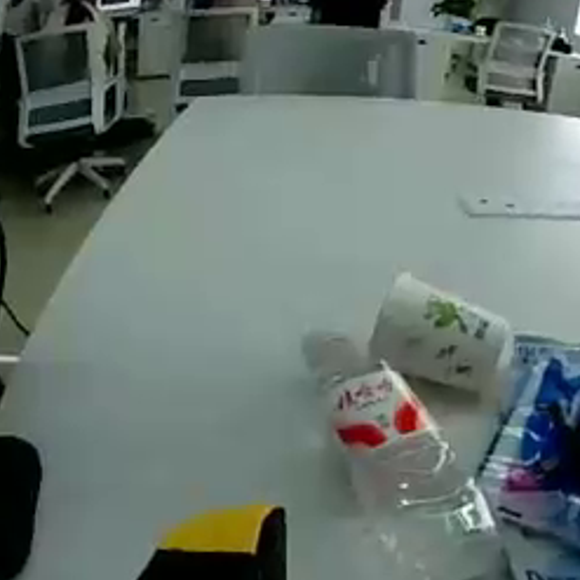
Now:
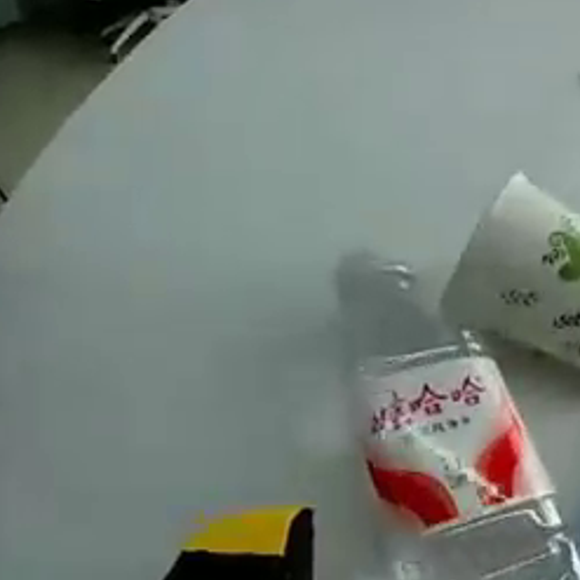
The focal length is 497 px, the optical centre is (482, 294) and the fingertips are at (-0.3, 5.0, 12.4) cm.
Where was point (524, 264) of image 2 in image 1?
[413, 323]
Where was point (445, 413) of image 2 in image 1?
[375, 396]
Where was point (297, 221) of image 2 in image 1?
[266, 320]
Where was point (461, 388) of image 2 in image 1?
[382, 383]
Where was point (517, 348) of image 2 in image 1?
[423, 381]
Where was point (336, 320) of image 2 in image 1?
[306, 377]
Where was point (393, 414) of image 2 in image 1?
[347, 401]
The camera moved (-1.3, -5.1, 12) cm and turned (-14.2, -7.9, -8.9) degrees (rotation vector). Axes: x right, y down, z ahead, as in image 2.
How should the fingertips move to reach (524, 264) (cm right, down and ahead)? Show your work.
Same point in image 1: (413, 323)
Lens distortion: small
Without the rotation = (413, 323) rotated by (14.2, 7.9, 8.9) degrees = (487, 193)
Shift in y = 193 - 264 = -71 px
Pixels from centre = 193 - 294 = -101 px
Depth = (focal length * move down - pixels from centre * move ahead) / shift = (497 * (-5.1) - (-101) * 12) / (-71) = (-2534.7 - (-1212)) / (-71) = -1322.7 / (-71) = 18.6 cm
Right of the camera = (x - centre x) * depth / focal length = (524 - 482) * 18.6 / 497 = 1.6 cm
Down from the camera = (y - centre y) * depth / focal length = (264 - 294) * 18.6 / 497 = -1.1 cm
Offset = (right, down, depth) - fingertips = (1.6, -1.1, 18.6) - (-0.3, 5.0, 12.4) = (1.9, -6.1, 6.2) cm
Between the fingers? no
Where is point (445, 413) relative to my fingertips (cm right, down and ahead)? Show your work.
Same point in image 1: (375, 396)
Lens distortion: small
Without the rotation = (375, 396) rotated by (14.2, 7.9, 8.9) degrees = (442, 259)
Shift in y = 259 - 413 = -154 px
Pixels from centre = 259 - 294 = -35 px
Depth = (focal length * move down - pixels from centre * move ahead) / shift = (497 * (-5.1) - (-35) * 12) / (-154) = (-2534.7 - (-420)) / (-154) = -2114.7 / (-154) = 13.7 cm
Right of the camera = (x - centre x) * depth / focal length = (445 - 482) * 13.7 / 497 = -1.0 cm
Down from the camera = (y - centre y) * depth / focal length = (413 - 294) * 13.7 / 497 = 3.3 cm
Offset = (right, down, depth) - fingertips = (-1.0, 3.3, 13.7) - (-0.3, 5.0, 12.4) = (-0.7, -1.7, 1.3) cm
Between the fingers? maybe
